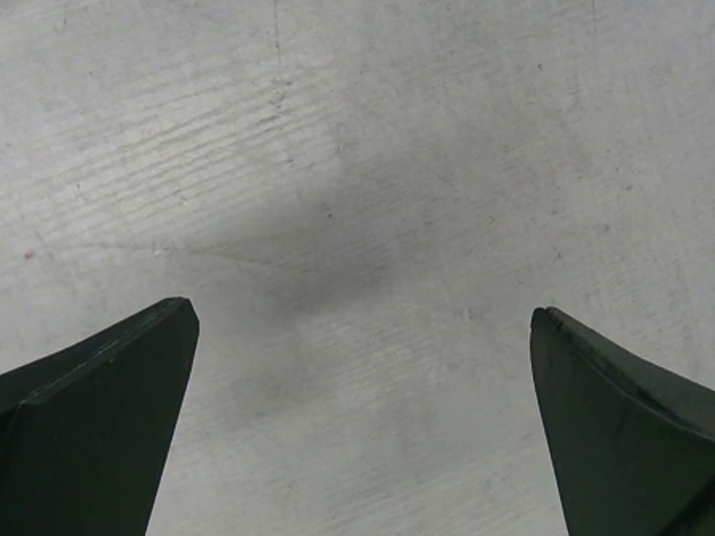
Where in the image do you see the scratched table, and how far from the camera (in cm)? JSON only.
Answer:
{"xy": [434, 96], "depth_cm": 25.0}

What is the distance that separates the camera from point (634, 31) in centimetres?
25.7

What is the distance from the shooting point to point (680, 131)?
265mm

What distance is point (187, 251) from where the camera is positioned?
0.804 feet

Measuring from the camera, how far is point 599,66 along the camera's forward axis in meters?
0.257

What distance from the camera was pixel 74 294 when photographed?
242mm

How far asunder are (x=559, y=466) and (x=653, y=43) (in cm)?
20.8

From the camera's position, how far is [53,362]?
0.105 metres

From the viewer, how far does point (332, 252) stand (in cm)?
25.2

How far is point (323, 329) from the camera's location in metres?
0.256

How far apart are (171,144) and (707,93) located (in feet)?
0.746

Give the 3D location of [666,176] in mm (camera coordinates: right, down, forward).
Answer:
(135, -40, 267)

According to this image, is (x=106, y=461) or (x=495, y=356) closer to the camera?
(x=106, y=461)

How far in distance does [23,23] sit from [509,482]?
10.52 inches

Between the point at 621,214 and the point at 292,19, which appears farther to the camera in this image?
the point at 621,214

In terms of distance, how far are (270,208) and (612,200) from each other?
14.5 cm

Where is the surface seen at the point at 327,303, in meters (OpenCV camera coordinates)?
(-0.012, 0.014, 0.255)
